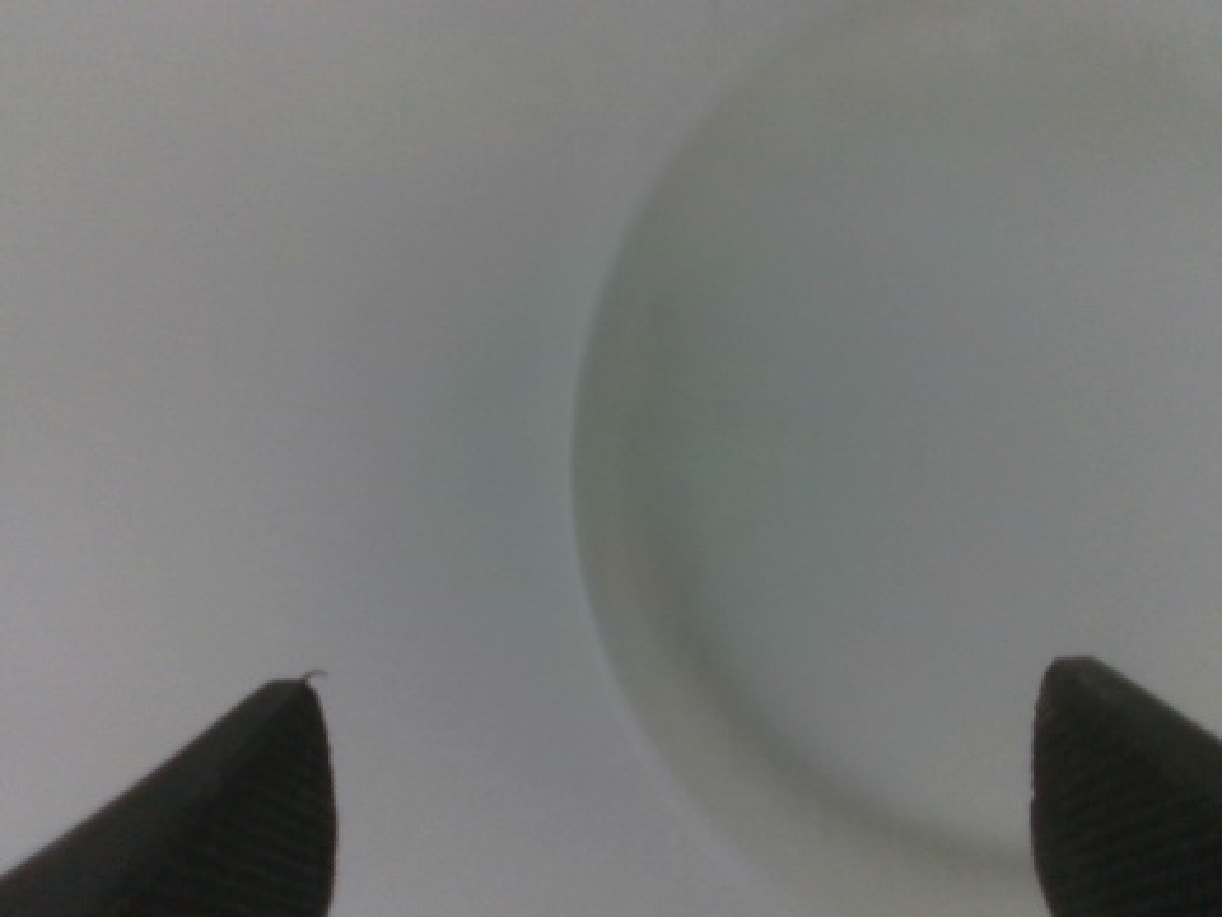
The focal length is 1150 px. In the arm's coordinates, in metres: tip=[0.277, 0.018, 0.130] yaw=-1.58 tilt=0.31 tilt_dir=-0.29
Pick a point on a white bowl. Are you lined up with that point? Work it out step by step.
White bowl: at (1027, 436)
Spot straight below the gripper: (619, 584)
Error right in the image ~ 0.082 m
Error up in the image ~ 0.026 m
Image right, in the arm's axes = (cos(yaw), sin(yaw)) = (cos(-1.58), sin(-1.58)) = (-0.009, -1.000)
Image up, in the arm's axes = (-sin(yaw), cos(yaw)) = (1.000, -0.009)
Move = error right * image right + error up * image up = 0.082 * (-0.009, -1.000) + 0.026 * (1.000, -0.009) = (0.025, -0.082) m
Target = tip + move = (0.277, 0.018) + (0.025, -0.082) = (0.302, -0.064) m
Length of the move = sqrt(0.025**2 + (-0.082)**2) = 0.086 m
Lined up (within 0.02 m)? 0.086 >= 0.02, so no
